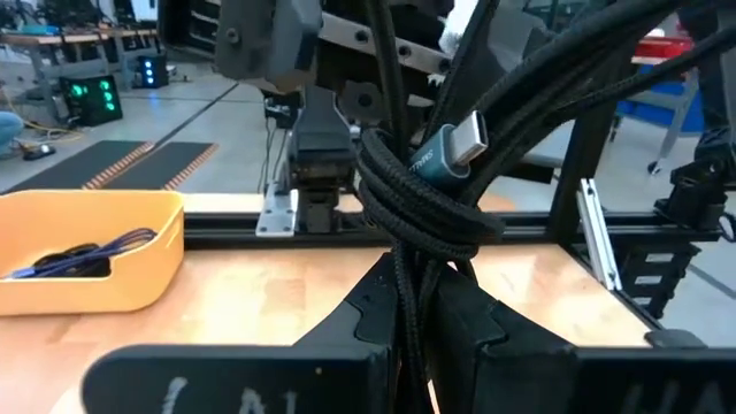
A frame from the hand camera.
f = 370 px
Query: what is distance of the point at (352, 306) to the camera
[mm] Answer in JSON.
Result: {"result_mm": 72}
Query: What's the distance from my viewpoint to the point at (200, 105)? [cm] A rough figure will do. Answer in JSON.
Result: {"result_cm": 498}
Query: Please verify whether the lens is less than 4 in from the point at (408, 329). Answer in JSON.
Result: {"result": true}
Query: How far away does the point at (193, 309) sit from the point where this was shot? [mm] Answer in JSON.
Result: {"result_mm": 386}
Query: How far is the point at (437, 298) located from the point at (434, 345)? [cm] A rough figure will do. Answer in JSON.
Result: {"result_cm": 1}
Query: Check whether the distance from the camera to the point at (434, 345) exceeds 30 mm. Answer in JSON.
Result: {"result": true}
